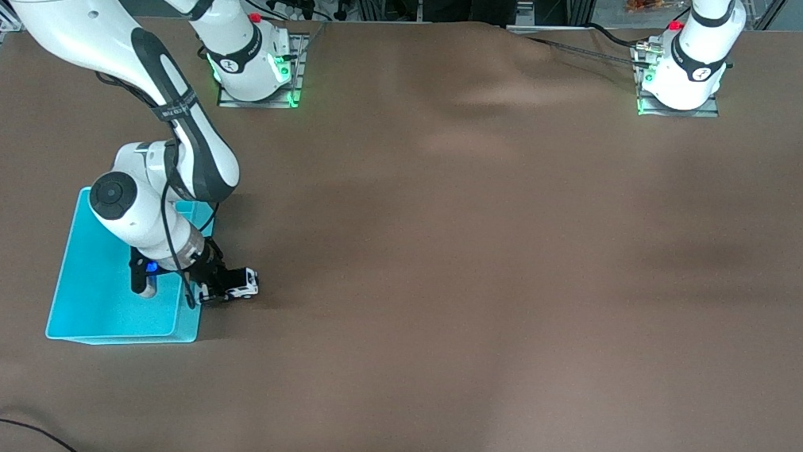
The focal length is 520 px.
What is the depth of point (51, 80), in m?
1.276
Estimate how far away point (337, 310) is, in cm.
108.7
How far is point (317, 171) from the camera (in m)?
1.191
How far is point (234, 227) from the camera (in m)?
1.148
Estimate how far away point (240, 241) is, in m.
1.136
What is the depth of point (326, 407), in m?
1.025
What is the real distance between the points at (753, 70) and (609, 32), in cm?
36.6
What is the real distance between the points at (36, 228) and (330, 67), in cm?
75.9
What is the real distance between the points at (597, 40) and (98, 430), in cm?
141.9
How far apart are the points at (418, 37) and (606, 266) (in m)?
0.741
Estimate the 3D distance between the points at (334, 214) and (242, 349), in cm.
34.6
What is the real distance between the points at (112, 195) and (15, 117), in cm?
83.8
